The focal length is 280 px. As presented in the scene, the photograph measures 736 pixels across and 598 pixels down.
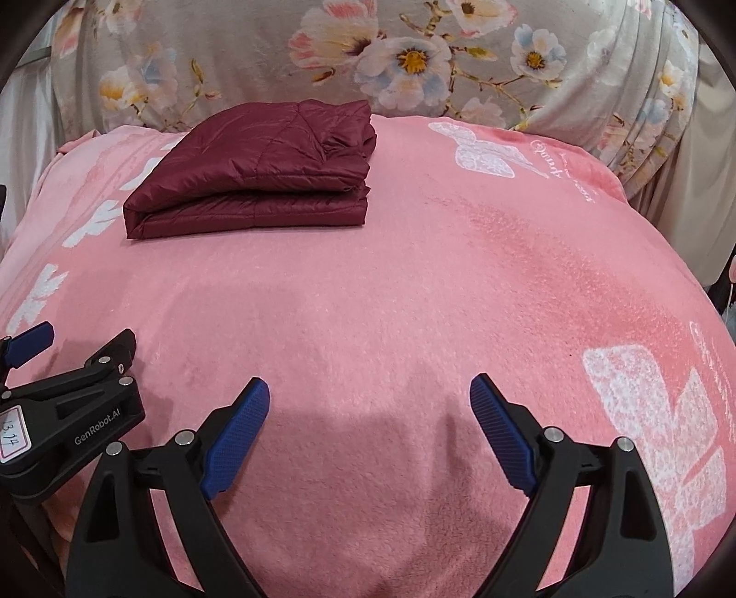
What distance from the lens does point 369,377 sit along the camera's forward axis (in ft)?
0.464

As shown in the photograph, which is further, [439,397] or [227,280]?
[227,280]

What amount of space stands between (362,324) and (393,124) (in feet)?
1.643

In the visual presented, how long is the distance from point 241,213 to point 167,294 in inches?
3.69

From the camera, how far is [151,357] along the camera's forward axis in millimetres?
133

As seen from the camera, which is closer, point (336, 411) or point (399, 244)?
point (336, 411)

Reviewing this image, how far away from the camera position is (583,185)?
0.456m

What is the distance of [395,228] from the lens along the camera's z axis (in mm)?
244

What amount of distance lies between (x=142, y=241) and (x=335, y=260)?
0.206 m

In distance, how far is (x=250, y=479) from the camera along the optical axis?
9.9cm

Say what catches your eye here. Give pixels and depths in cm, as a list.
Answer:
- pink blanket (460, 299): 18.6 cm

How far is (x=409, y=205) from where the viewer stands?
27.8 cm

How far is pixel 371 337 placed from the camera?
160 mm

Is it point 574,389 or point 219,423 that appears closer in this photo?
point 219,423

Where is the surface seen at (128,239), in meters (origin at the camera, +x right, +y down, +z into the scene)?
(-0.257, -0.063, 0.219)

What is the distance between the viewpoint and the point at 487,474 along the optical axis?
106 millimetres

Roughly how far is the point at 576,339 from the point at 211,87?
0.761 metres

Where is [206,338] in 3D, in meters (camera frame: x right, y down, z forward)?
(-0.096, 0.024, 0.149)
